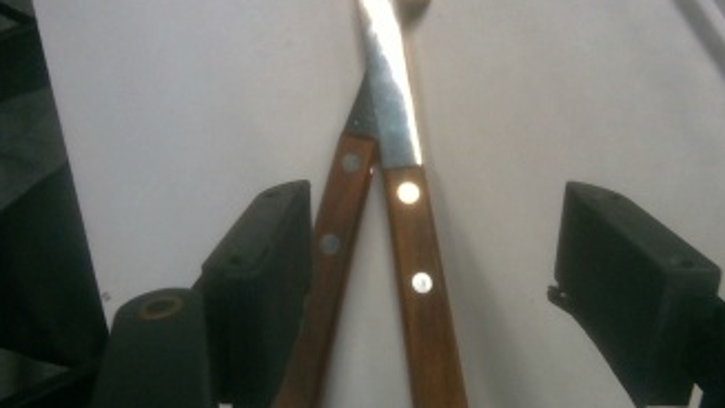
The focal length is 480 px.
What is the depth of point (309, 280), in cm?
10.3
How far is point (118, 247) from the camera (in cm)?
16.4
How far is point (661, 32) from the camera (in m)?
0.171
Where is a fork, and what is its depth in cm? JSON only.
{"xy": [349, 178], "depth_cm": 15.6}
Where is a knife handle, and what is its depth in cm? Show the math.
Location: (440, 398)
Endpoints: (401, 312), (449, 304)
Span in the image = √((449 − 401)² + (312 − 304)²) = 49 px
Real span ≈ 1.4 cm
Distance = focal length × real span ÷ span in the image = 480 × 1.4 ÷ 49 = 13.7 cm
